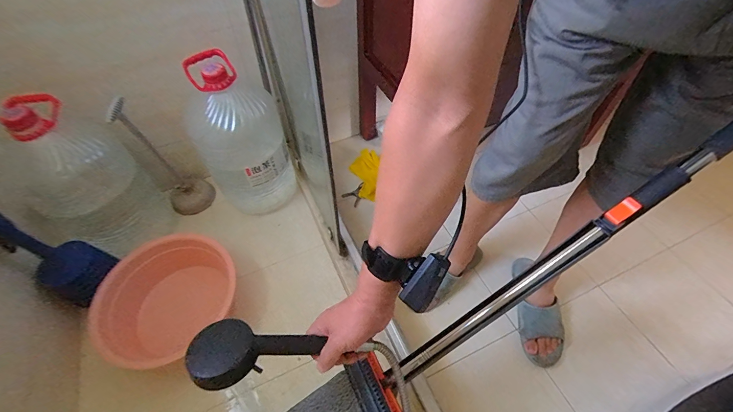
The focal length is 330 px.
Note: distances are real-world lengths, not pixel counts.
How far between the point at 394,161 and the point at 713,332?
3.839 feet

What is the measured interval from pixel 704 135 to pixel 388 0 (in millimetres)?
783

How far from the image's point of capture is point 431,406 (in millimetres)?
691

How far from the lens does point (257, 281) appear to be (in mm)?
962

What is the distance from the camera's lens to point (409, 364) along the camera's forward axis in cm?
56.6

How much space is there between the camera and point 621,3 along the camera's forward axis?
420mm

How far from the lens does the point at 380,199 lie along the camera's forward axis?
1.254 ft

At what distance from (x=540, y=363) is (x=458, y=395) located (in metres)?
0.235

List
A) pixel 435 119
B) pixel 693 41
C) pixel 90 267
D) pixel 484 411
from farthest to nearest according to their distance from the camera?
pixel 90 267 → pixel 484 411 → pixel 693 41 → pixel 435 119

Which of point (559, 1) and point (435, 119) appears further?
point (559, 1)

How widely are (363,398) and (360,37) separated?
0.962 meters

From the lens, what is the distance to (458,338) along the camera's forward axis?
0.542m

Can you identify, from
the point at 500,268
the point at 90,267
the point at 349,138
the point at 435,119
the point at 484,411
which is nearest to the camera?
the point at 435,119

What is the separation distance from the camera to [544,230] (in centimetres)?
109.4

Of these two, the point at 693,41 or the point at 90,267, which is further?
the point at 90,267

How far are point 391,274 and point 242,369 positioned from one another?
221mm

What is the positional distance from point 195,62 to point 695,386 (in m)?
1.483

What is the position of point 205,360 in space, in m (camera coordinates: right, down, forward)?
(-0.198, 0.190, 0.409)

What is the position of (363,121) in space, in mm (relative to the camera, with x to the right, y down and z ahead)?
(-11, -317, 1246)

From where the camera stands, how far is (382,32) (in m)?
0.993

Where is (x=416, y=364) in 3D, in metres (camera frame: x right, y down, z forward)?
(0.085, 0.269, 0.564)

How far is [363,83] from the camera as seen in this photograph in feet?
3.799

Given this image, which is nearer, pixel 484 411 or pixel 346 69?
pixel 484 411
